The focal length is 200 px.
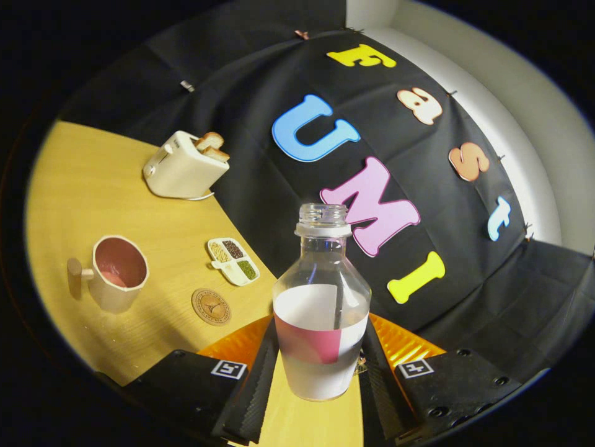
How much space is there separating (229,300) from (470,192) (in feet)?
3.29

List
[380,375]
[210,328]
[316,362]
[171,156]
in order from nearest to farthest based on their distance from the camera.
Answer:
[380,375]
[316,362]
[210,328]
[171,156]

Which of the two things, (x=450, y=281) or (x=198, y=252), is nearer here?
(x=198, y=252)

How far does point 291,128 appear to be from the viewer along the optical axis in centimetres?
71.7

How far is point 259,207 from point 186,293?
49.7 cm

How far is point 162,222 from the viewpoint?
1.297ft

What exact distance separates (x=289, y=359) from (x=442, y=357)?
0.309ft

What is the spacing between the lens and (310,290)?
0.10 meters

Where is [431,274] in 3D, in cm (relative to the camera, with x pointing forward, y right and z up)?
(68.7, 55.3, -24.4)

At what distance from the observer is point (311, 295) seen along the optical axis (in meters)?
0.10

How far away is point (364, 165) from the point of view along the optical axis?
695mm

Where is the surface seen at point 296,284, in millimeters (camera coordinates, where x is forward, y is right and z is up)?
(101, -1, -36)

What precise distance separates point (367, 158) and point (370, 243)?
0.37m

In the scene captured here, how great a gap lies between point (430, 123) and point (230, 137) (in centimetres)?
86.4

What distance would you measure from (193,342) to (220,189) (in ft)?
2.16

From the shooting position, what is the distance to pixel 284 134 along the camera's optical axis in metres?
0.72

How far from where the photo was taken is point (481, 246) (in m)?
0.66

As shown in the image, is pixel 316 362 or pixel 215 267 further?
pixel 215 267

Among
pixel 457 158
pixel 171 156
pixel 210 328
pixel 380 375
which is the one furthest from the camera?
pixel 457 158

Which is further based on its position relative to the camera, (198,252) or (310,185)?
(310,185)

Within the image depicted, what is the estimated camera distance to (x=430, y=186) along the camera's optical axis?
26.42 inches

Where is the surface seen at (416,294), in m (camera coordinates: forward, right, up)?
(0.699, 0.494, -0.344)

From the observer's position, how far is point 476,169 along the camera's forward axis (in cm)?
63.9
